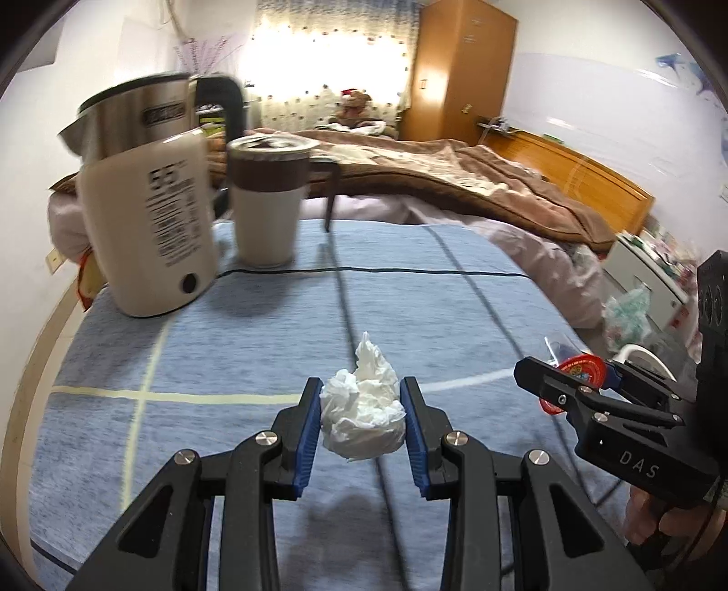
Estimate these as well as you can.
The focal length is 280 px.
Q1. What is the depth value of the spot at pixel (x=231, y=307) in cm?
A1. 23.9

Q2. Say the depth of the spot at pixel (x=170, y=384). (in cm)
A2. 16.8

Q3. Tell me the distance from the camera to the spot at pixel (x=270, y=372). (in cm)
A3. 19.5

